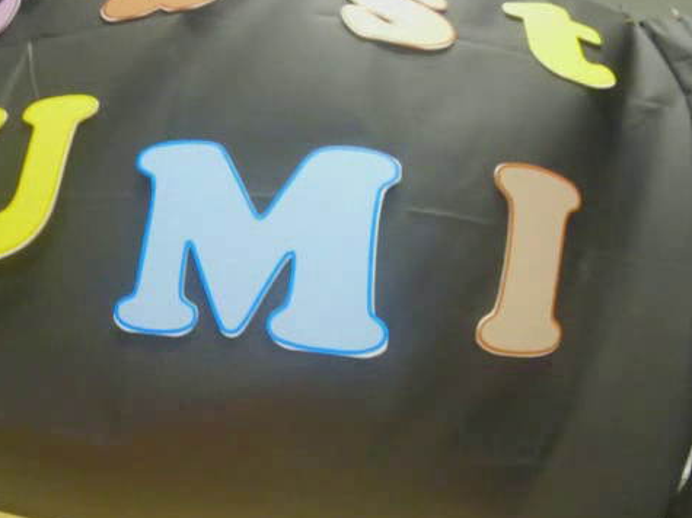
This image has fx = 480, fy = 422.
Depth estimate for point (35, 306), please. Measure in millimetres. No need to be exact. ~506 millimeters
i need the depth for point (108, 265)
Measure in millimetres. No need to be exact. ~534 millimeters
For this image, determine the depth of point (621, 233). Measure in millimetres. No need to be exact. ~635 millimeters
Point (6, 395) and point (621, 233): distance, in millimetres? No need to be exact. ~929 millimeters
